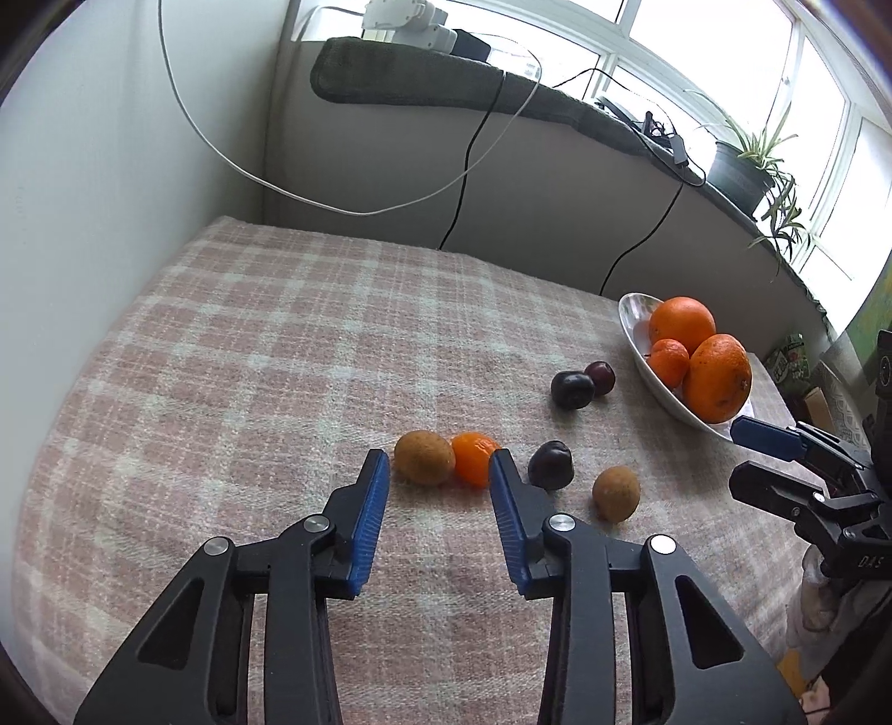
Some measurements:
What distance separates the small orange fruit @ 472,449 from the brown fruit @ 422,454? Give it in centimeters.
2.4 cm
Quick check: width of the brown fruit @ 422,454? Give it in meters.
0.027 m
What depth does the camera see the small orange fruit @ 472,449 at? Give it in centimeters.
15.2 cm
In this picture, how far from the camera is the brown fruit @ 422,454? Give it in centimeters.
14.2 cm
